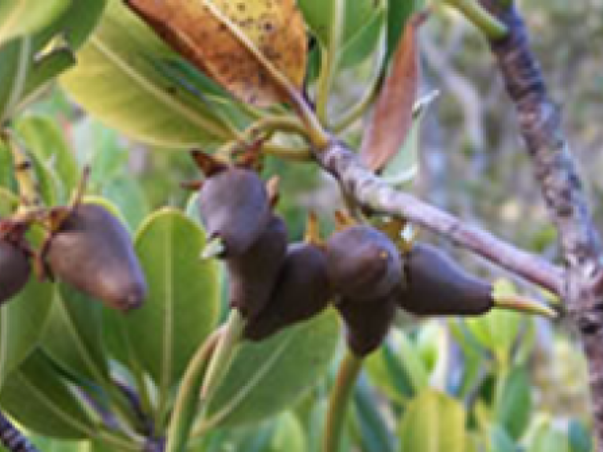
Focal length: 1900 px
The distance between the lens and the green leaf located at (171, 300) is 62.2 centimetres.
End to end, the cluster of fruit located at (325, 268) spans about 7.5 centimetres.
Along the camera's viewing axis, the brown mangrove fruit located at (97, 257) is 46.7 centimetres out.
